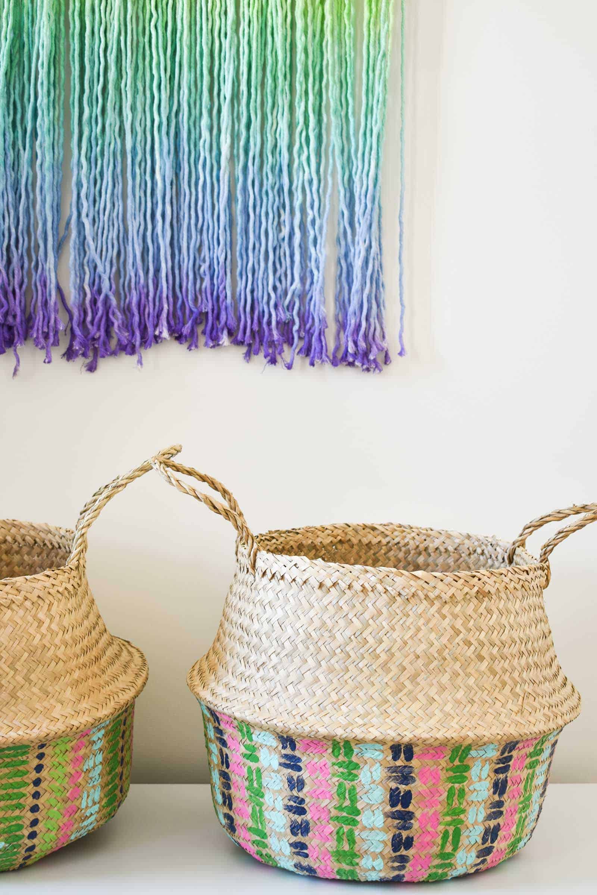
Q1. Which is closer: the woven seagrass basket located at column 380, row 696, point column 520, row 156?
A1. the woven seagrass basket located at column 380, row 696

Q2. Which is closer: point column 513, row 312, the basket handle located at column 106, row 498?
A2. the basket handle located at column 106, row 498

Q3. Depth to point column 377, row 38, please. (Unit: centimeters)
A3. 129.1 cm

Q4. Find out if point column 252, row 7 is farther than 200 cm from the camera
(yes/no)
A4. no

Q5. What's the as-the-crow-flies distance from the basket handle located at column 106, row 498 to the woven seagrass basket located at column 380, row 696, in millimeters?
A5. 296 mm

